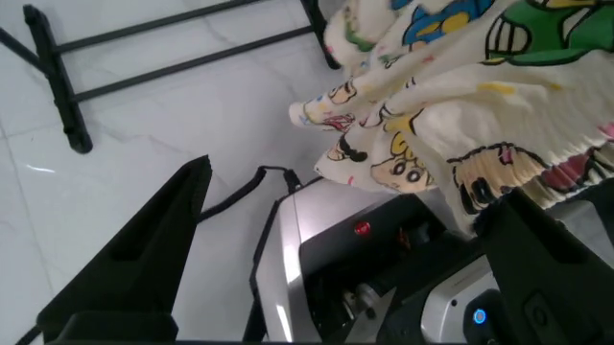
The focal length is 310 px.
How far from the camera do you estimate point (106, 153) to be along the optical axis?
805 millimetres

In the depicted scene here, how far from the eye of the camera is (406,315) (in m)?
0.335

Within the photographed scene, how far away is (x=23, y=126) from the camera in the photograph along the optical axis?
2.571ft

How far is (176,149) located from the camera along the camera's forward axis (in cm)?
83.8

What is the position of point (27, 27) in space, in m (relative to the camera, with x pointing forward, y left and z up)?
(0.826, 0.718, 0.387)

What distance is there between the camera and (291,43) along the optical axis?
950 millimetres

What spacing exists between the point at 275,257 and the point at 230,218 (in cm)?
28.8

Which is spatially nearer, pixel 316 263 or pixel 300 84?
pixel 316 263

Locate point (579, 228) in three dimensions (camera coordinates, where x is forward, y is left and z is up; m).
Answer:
(0.359, -0.326, -0.064)

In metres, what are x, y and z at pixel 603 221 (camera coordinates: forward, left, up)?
(0.369, -0.362, -0.057)

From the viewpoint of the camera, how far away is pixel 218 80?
0.891 m

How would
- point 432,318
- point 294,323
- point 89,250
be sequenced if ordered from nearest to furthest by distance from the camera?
point 432,318 < point 294,323 < point 89,250

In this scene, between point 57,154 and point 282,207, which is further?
point 57,154

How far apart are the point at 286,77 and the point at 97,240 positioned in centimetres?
66.0

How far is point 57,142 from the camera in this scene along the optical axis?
31.08 inches

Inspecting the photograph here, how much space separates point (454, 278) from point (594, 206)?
0.194m

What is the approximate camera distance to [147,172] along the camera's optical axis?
81.6 centimetres

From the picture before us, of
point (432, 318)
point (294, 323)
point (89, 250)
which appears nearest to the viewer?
point (432, 318)

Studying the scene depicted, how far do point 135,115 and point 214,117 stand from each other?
0.203 metres

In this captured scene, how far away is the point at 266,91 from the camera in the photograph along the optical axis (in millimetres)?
909

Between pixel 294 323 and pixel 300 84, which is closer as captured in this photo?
pixel 294 323

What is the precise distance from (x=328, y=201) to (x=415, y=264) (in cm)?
21.4

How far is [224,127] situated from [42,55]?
0.478 m
